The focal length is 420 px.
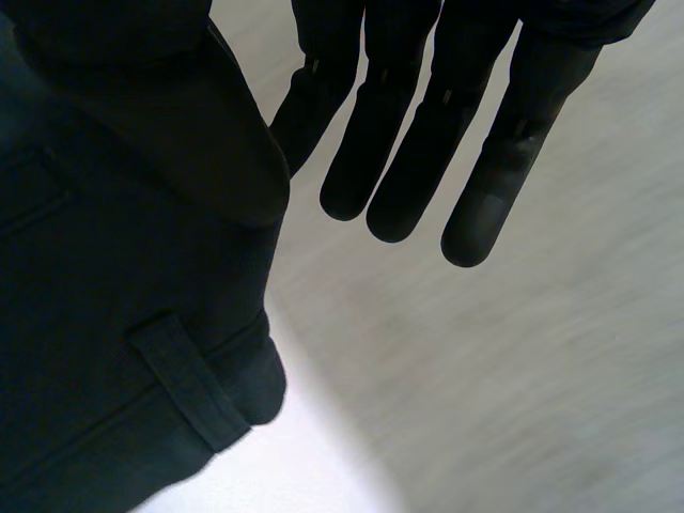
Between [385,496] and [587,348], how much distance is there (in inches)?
13.92

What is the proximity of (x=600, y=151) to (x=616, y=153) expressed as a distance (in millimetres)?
18

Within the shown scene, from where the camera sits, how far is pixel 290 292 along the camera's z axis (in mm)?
620

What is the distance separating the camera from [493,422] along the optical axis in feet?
1.880

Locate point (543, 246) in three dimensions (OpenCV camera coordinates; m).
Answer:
(0.264, -0.009, 0.540)

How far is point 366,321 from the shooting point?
1.966 feet

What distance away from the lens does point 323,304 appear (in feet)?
2.005

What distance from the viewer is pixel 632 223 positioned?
1.689 feet

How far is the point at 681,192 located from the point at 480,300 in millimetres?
268

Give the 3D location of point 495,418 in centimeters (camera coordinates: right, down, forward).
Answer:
(21.5, 22.6, 57.2)

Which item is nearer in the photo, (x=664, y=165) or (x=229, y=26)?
(x=664, y=165)

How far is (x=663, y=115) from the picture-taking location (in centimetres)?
49.8

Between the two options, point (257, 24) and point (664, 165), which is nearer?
point (664, 165)

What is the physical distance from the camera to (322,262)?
60.6cm

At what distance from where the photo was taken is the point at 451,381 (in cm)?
58.0

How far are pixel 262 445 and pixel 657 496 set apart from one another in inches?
19.98

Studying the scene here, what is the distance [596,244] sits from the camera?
20.69 inches

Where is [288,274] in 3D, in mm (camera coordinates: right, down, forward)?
(-74, 31, 619)

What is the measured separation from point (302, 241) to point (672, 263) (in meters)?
0.471

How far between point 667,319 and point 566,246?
0.148 m
